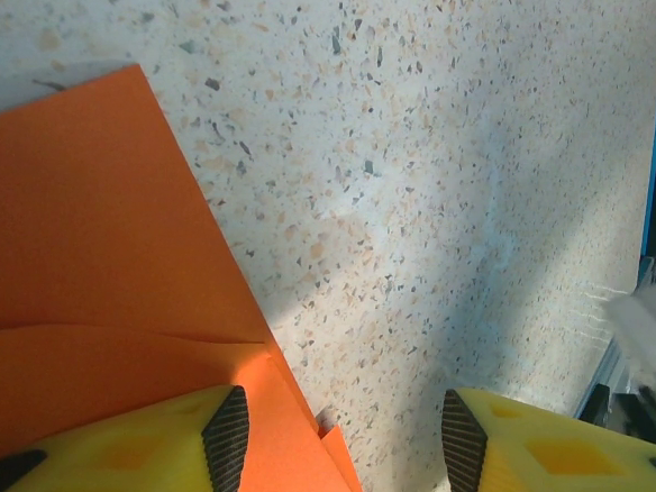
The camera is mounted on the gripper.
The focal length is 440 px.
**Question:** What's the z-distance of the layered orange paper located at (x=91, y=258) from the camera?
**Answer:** 7.1 centimetres.

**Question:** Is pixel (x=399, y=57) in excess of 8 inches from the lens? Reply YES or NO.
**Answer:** NO.

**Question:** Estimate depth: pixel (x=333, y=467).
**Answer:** 12.6 centimetres.

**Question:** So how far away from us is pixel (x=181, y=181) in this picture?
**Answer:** 8.0 centimetres.

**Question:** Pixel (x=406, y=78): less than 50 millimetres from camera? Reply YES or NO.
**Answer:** NO.

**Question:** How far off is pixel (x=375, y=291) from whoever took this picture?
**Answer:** 13.0 centimetres.

